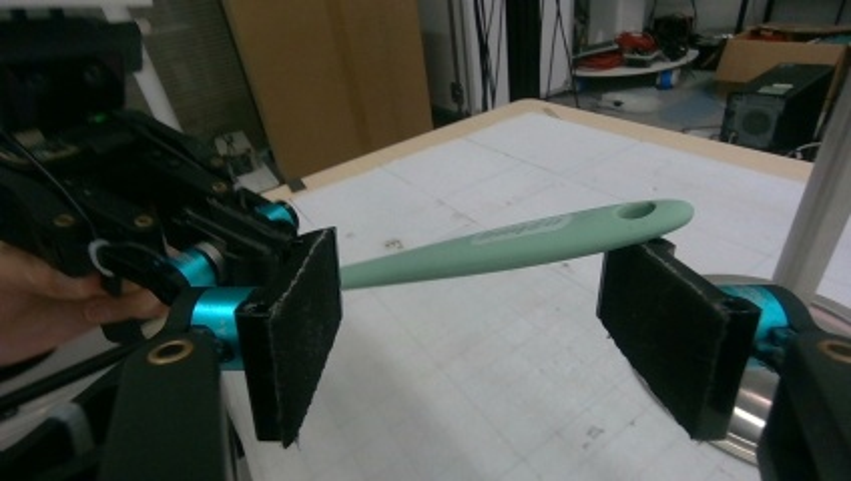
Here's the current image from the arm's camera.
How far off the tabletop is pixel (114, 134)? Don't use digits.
One hundred eighty-four millimetres
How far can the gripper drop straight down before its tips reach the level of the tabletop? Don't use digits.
One hundred fifty-five millimetres
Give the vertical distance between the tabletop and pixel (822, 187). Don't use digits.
One hundred twelve millimetres
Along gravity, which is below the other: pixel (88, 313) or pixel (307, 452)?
Pixel (307, 452)
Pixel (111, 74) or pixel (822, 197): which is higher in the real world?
Pixel (111, 74)
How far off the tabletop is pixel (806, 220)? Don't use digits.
Ninety-five millimetres
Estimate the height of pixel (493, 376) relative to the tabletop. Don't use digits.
Zero millimetres
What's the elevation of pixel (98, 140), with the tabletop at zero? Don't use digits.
One hundred eighty-four millimetres
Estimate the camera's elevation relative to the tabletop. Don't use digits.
Two hundred twenty-one millimetres
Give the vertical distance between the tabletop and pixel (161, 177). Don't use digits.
One hundred sixty-eight millimetres
